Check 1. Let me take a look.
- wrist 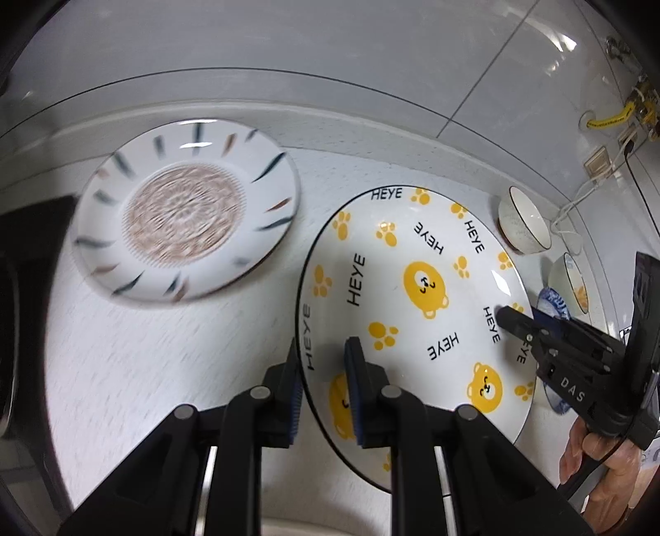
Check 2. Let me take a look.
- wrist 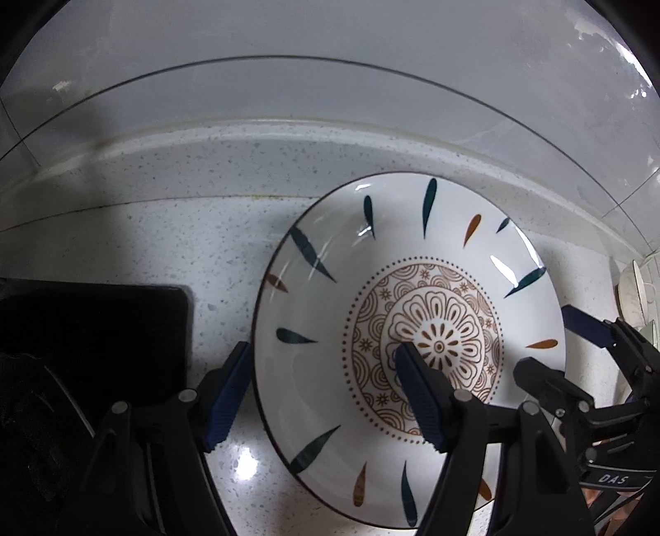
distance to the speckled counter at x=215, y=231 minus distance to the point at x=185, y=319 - 0.9 inches.
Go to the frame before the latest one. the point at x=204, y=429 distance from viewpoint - 2.4 inches.
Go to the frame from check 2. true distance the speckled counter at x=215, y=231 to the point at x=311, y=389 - 4.0 inches.
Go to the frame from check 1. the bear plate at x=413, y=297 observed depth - 5.8 inches.
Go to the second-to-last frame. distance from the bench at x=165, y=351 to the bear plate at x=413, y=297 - 6.5 inches.
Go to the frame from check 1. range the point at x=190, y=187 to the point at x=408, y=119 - 9.5 inches.
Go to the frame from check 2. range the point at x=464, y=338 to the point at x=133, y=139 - 8.6 inches.
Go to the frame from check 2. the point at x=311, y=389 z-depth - 3.9 inches.
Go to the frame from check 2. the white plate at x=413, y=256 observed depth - 5.4 inches.
